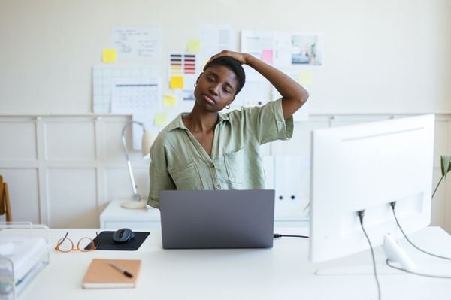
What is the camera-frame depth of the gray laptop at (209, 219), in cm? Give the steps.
Edge pixels: (160, 220), (274, 219)
Physical size across the view ≈ 36.3 cm
Size in pixels = √((274 - 160)² + (220 - 219)²) = 114 px
Focal length ≈ 430 px
Distance = focal length × physical size / size in pixels = 430 × 36.3 / 114 = 136.9 cm
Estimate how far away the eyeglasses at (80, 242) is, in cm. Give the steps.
Edge pixels: (54, 246), (96, 246)
Physical size across the view ≈ 14.7 cm
Size in pixels = 96 - 54 = 42 px
Distance = focal length × physical size / size in pixels = 430 × 14.7 / 42 = 150.5 cm
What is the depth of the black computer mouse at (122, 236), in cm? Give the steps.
Edge pixels: (112, 235), (134, 235)
Physical size across the view ≈ 7.9 cm
Size in pixels = 134 - 112 = 22 px
Distance = focal length × physical size / size in pixels = 430 × 7.9 / 22 = 154.4 cm
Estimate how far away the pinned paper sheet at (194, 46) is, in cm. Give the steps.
Edge pixels: (186, 46), (200, 46)
Physical size across the view ≈ 9.7 cm
Size in pixels = 200 - 186 = 14 px
Distance = focal length × physical size / size in pixels = 430 × 9.7 / 14 = 297.9 cm
